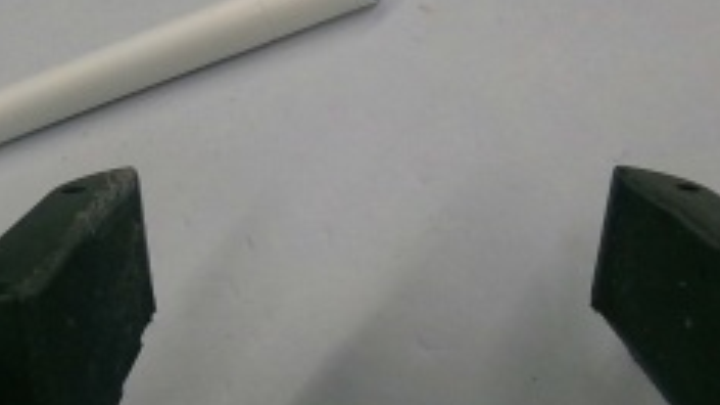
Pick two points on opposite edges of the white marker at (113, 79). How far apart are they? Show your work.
Real size: about 1.2 cm
Endpoints: (103, 50), (120, 96)
Apparent size = sqrt((120 - 103)^2 + (96 - 50)^2) = 49 px
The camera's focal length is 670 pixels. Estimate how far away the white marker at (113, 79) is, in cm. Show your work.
Distance = focal length * real size / apparent size = 670 * 1.2 / 49 = 16.4 cm
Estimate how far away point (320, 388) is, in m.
0.119
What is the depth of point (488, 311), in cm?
11.8
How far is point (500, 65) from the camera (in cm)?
14.3
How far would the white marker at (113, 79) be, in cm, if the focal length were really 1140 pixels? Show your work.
Distance = focal length * real size / apparent size = 1140 * 1.2 / 49 = 27.9 cm
